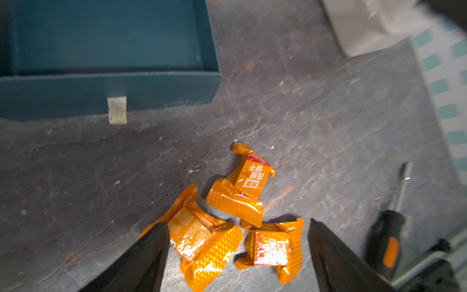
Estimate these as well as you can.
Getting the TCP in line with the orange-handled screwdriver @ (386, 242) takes 21.7 centimetres to the right and 13.8 centimetres down.
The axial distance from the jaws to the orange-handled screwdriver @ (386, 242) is 8.5 centimetres.
